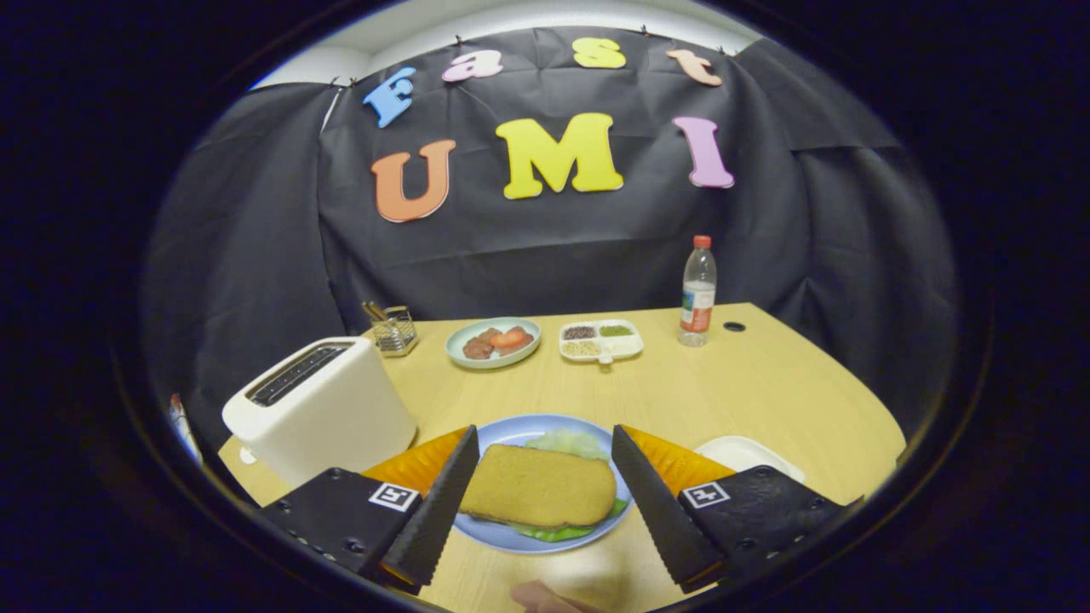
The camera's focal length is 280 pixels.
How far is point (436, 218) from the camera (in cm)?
76.5
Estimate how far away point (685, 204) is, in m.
0.70
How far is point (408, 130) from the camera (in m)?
0.65
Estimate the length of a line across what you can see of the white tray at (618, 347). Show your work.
True size ~ 16.5 cm
Opposite edges: (558, 341), (642, 341)
Size in the image = 642 - 558 = 84 px
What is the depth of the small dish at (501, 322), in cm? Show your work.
True size ~ 19.8 cm
Opposite edges: (446, 351), (540, 335)
Size in the image = sqrt((540 - 446)**2 + (351 - 335)**2) = 95 px
Depth = focal length * true size / size in the image = 280 * 19.8 / 95 = 58.4 cm
